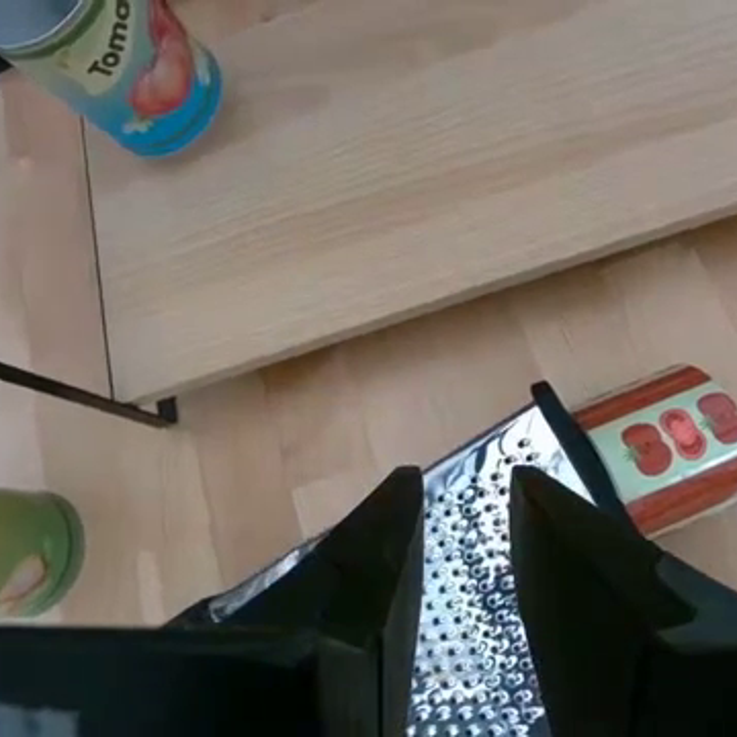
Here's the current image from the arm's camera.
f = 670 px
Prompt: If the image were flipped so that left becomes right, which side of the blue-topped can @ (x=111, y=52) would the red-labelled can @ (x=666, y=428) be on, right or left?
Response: Left

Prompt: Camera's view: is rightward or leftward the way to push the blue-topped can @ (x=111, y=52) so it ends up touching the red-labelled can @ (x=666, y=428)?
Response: Rightward

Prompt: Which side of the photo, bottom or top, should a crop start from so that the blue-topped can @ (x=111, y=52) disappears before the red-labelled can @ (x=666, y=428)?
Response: Top

